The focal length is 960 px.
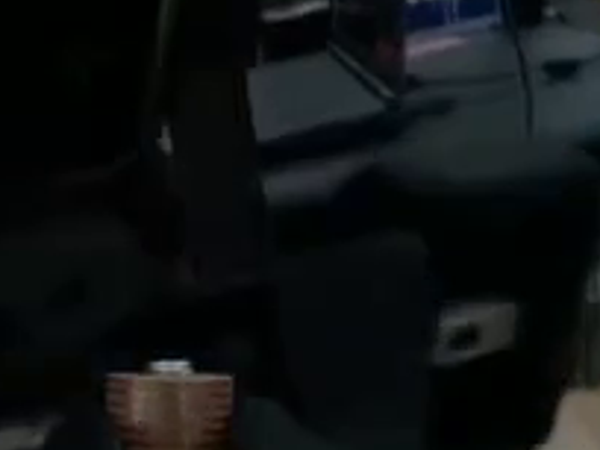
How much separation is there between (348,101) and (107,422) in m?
0.882

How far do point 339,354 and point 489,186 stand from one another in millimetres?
38

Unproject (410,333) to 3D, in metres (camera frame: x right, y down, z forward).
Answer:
(0.015, 0.016, 0.150)

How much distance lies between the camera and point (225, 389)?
0.326 feet

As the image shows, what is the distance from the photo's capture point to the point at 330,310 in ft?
0.474

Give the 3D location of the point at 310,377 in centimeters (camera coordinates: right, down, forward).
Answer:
(0.1, 2.3, 14.5)

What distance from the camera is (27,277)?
5.52 inches

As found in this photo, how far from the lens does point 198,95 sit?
0.152 metres

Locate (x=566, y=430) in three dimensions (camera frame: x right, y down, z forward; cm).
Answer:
(17.2, 13.9, 69.8)

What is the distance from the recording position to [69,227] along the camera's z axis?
14.3cm

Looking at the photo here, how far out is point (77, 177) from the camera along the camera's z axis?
0.467 ft

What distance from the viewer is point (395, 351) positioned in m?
0.149

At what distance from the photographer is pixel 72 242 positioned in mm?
143

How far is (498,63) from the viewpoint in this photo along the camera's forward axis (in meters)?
1.088
